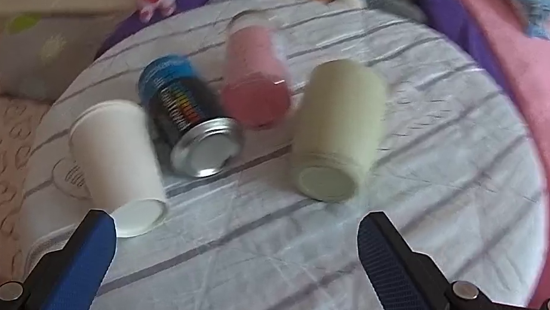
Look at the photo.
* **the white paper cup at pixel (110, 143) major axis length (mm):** 111
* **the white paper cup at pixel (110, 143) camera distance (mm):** 277
